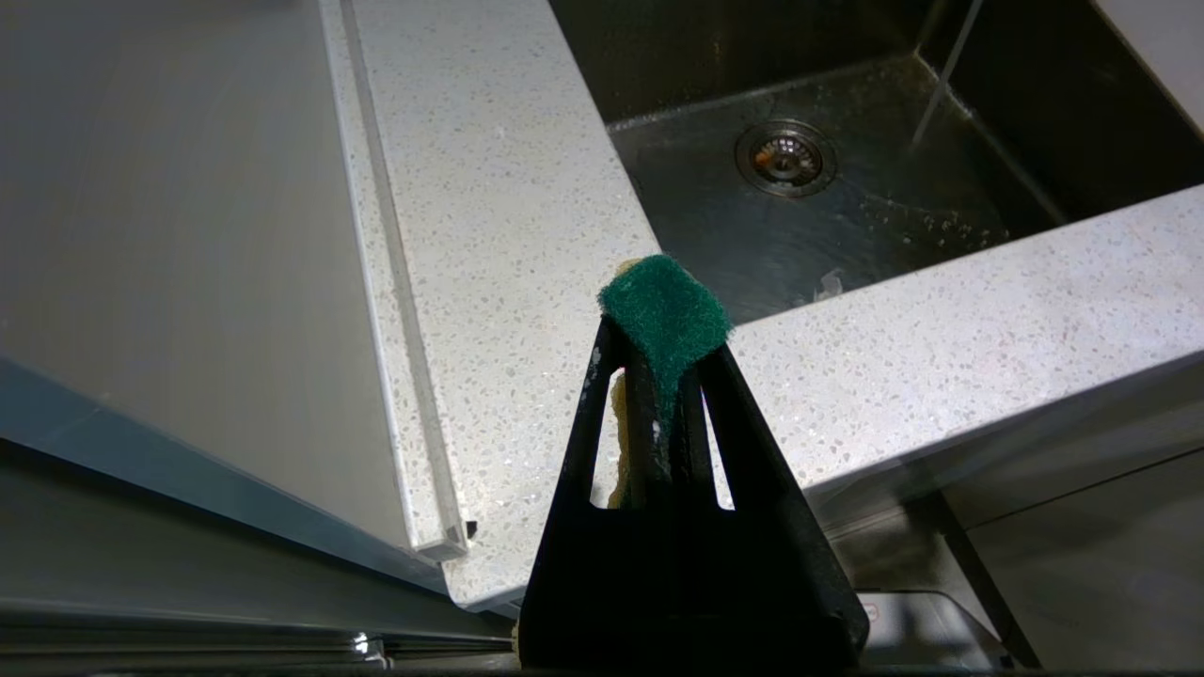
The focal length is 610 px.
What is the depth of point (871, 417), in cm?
32.2
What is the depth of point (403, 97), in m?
0.458
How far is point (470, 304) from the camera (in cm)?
36.7
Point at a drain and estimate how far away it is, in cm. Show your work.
Position in the image: (784, 149)
Edges: (736, 158), (834, 158)
Span in the image = 834 − 736 = 98 px
Actual span ≈ 11.6 cm
Distance from the camera = focal length × actual span / span in the image = 610 × 11.6 / 98 = 72.2 cm
